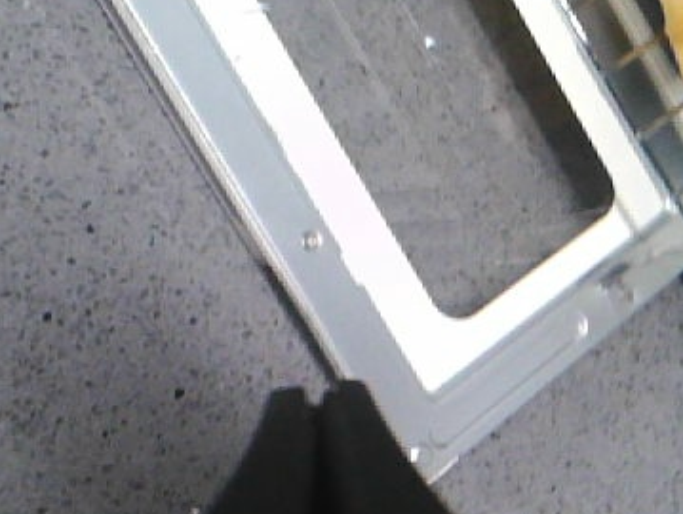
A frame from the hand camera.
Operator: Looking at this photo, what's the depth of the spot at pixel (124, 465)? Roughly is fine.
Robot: 11 inches.
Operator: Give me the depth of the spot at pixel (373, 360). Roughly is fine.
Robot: 11 inches.
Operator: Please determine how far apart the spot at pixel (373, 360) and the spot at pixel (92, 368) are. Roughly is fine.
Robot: 3 inches.
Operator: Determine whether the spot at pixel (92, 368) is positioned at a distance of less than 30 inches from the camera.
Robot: Yes.
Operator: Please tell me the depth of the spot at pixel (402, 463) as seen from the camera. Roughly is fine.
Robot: 4 inches.
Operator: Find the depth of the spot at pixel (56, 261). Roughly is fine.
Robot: 11 inches.
